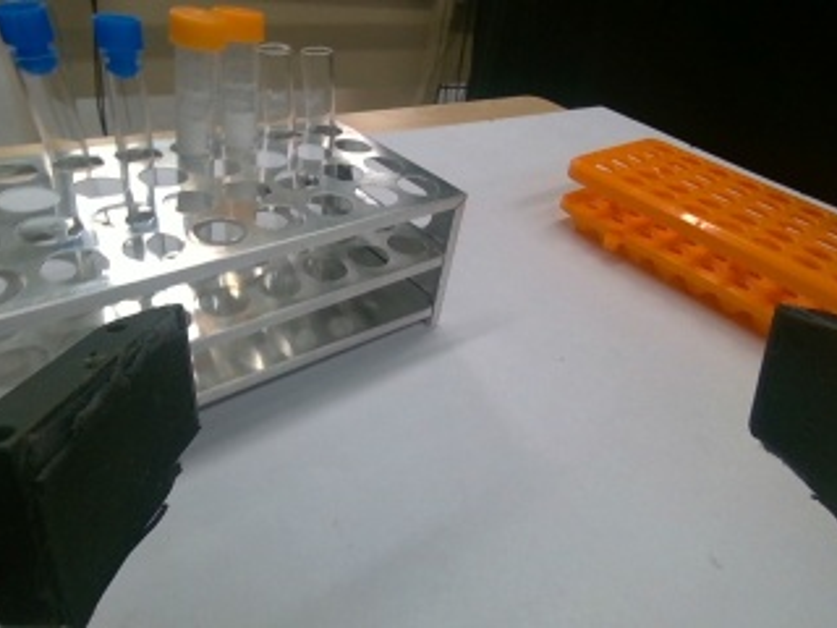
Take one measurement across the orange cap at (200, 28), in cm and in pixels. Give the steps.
True size ≈ 2.0 cm
Opposite edges: (171, 28), (226, 28)
Apparent size = 226 - 171 = 55 px
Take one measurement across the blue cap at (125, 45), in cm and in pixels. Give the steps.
True size ≈ 1.5 cm
Opposite edges: (98, 45), (142, 45)
Apparent size = 142 - 98 = 44 px
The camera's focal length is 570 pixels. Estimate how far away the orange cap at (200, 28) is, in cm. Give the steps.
Depth = focal length · true size / apparent size = 570 · 2.0 / 55 = 20.7 cm
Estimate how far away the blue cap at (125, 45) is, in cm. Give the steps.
Depth = focal length · true size / apparent size = 570 · 1.5 / 44 = 19.4 cm
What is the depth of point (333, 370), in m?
0.257
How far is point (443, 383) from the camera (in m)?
0.263
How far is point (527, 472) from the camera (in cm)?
22.9
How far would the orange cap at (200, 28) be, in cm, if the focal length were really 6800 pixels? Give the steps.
Depth = focal length · true size / apparent size = 6800 · 2.0 / 55 = 247.3 cm
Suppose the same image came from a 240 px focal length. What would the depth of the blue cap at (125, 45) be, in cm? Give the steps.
Depth = focal length · true size / apparent size = 240 · 1.5 / 44 = 8.2 cm
